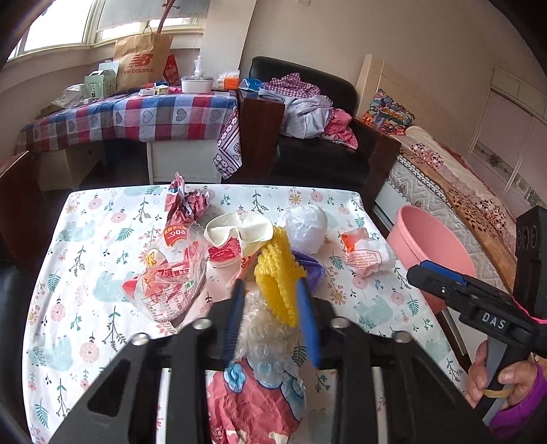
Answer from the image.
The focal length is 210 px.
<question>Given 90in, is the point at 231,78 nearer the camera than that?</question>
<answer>Yes</answer>
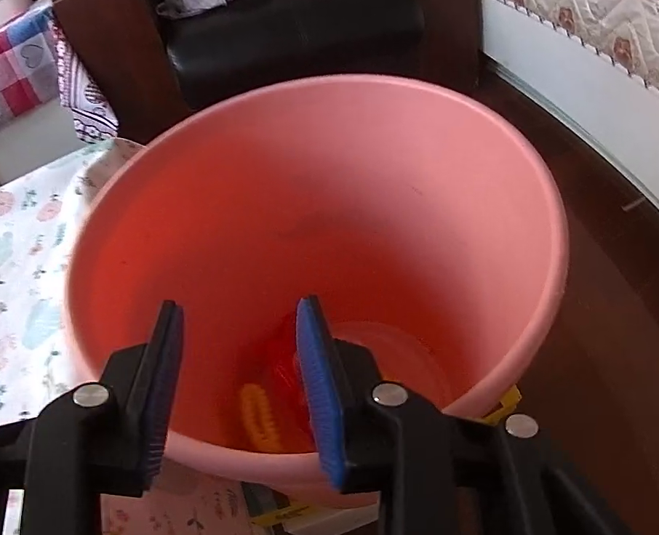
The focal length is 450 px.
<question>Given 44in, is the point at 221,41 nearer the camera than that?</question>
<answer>Yes</answer>
